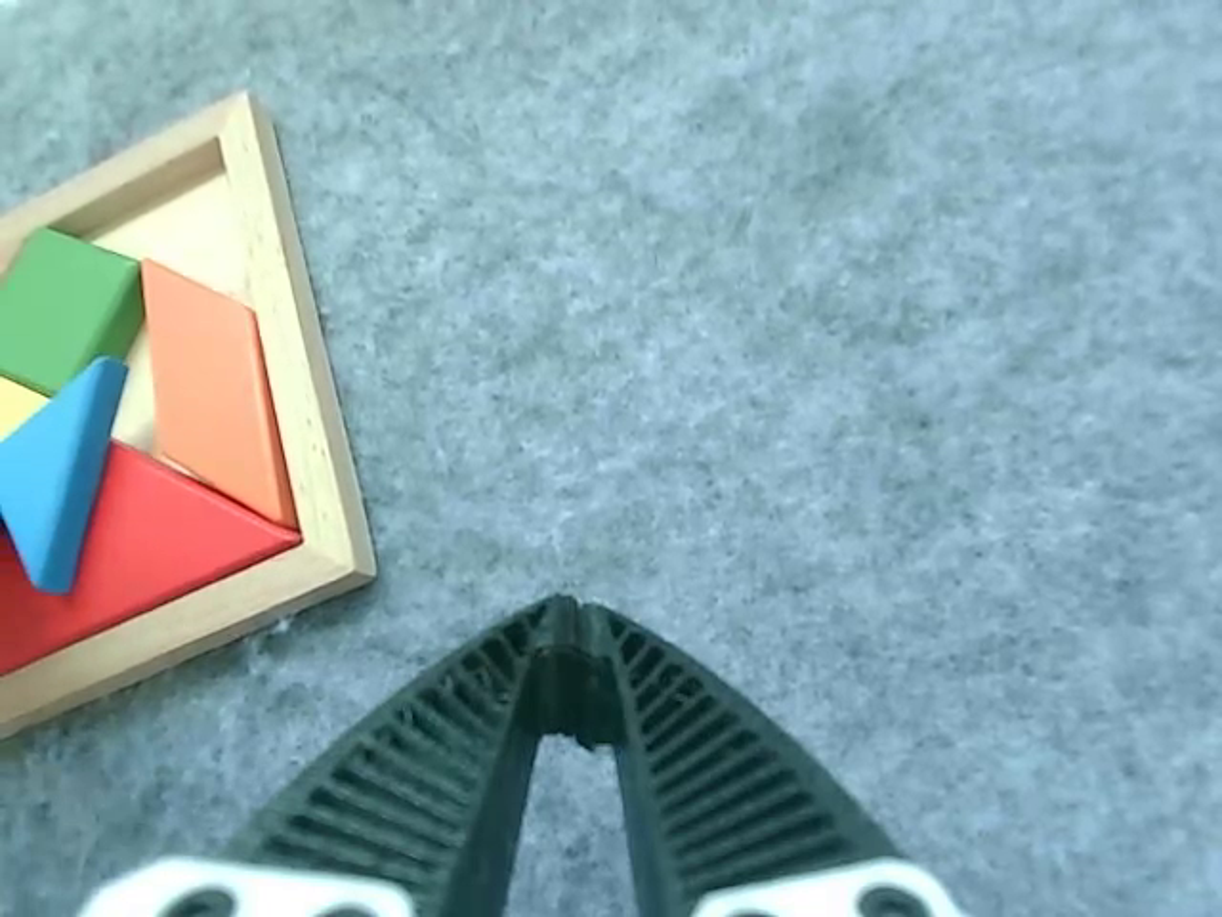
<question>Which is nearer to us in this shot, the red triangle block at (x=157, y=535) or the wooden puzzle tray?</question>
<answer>red triangle block</answer>
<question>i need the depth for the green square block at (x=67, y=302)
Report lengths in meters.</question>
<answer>0.192</answer>
